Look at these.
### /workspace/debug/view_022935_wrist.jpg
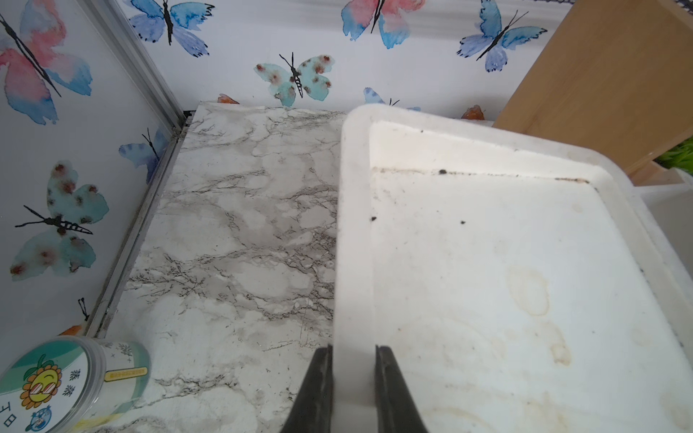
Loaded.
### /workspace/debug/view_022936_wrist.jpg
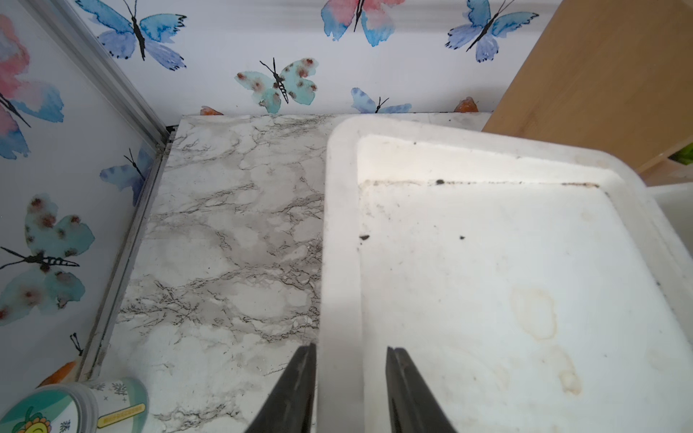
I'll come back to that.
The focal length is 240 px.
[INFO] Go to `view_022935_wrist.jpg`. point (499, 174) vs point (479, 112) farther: Point (479, 112).
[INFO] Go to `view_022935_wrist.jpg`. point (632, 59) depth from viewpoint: 18.2 cm.
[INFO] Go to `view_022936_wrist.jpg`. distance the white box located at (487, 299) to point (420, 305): 3.5 cm.
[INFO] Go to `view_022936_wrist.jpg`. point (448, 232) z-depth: 13.3 cm.
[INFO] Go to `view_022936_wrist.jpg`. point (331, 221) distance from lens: 10.3 cm.
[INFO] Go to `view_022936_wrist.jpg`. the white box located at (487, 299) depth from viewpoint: 12.0 cm.
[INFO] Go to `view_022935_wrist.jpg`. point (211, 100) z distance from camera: 50.7 cm.
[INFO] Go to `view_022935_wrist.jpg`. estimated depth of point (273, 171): 44.8 cm.
